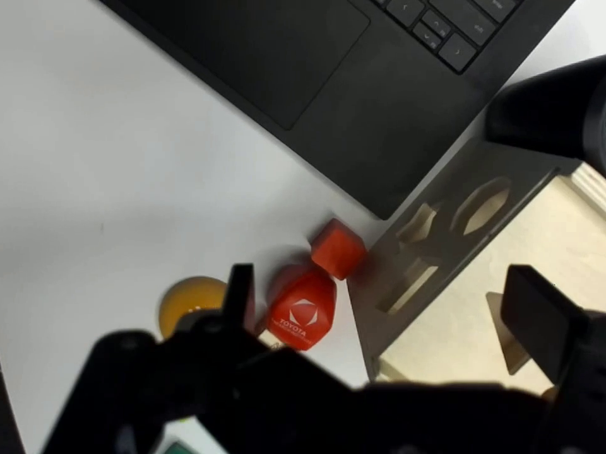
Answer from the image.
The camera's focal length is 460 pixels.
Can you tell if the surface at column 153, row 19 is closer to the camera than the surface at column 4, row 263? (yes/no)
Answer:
Yes
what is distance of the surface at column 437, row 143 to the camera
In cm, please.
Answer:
~31.8cm
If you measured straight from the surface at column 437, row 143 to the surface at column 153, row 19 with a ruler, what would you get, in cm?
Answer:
~20.5cm
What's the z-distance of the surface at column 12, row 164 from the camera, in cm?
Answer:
~33.3cm
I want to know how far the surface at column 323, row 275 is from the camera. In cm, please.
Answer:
~32.6cm
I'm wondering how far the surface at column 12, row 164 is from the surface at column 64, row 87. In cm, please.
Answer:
~7.1cm
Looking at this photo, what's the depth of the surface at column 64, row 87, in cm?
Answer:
~31.8cm
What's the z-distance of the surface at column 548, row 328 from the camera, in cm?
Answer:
~13.4cm
